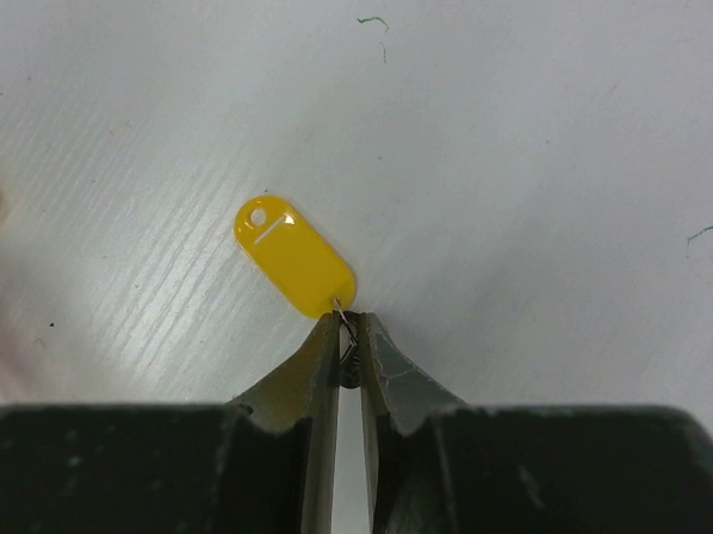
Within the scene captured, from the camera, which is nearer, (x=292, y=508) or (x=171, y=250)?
(x=292, y=508)

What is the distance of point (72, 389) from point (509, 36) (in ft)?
0.630

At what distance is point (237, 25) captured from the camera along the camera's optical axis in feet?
0.522

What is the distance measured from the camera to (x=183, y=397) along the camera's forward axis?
156 mm

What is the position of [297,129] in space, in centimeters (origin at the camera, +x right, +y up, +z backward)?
(-2.0, 4.7, -15.8)

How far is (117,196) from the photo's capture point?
157mm

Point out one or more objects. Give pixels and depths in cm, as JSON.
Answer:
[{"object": "yellow-tagged key", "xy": [296, 259], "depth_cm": 15.6}]

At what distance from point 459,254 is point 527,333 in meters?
0.035

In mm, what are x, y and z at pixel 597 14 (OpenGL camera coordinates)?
(84, 87, -160)

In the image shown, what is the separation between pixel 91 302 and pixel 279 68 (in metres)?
0.102

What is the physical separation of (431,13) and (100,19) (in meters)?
0.114

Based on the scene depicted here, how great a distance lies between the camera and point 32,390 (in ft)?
0.511

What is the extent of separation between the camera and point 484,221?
15.8 centimetres

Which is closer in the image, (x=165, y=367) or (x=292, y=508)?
(x=292, y=508)

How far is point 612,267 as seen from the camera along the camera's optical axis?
0.519 feet

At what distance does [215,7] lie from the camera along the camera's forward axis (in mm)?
159

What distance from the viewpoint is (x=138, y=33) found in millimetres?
159

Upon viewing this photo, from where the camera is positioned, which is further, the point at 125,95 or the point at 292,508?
the point at 125,95
